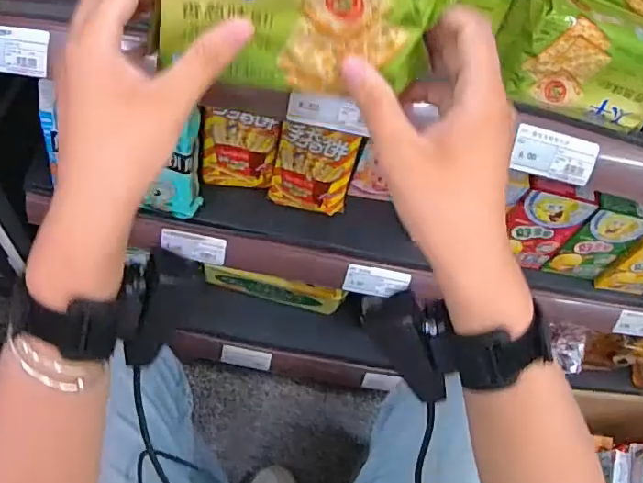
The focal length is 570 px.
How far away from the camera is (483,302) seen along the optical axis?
0.872 ft

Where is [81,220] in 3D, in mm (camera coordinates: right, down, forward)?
(-107, -8, 237)

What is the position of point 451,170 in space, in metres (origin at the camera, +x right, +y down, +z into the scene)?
(0.059, -0.031, 0.250)

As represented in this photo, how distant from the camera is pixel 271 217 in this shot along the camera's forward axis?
26.72 inches

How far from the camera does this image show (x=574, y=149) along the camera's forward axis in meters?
0.43

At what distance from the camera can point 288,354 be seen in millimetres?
920

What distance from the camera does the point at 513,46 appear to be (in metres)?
0.39

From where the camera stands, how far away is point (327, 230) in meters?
0.68

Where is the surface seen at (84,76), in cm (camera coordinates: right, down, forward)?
(-10.4, -7.1, 22.6)

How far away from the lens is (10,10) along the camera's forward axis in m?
0.37

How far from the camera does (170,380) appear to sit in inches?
24.24

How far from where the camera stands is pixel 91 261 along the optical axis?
246 millimetres
